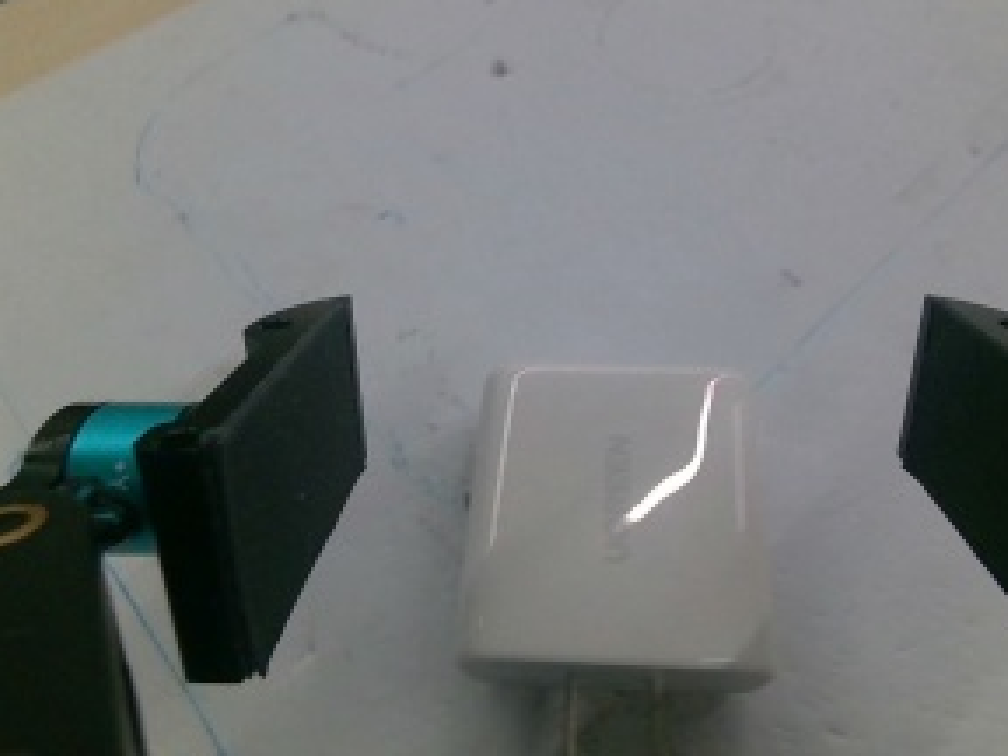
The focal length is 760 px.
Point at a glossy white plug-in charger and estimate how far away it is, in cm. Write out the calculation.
Pixel: (614, 558)
Edge pixels: (616, 369), (616, 680)
Apparent size = 680 - 369 = 311 px
True size: about 4.8 cm
Distance from the camera = focal length * true size / apparent size = 760 * 4.8 / 311 = 11.7 cm
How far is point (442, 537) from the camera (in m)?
0.143
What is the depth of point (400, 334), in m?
0.166
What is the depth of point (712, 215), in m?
0.182
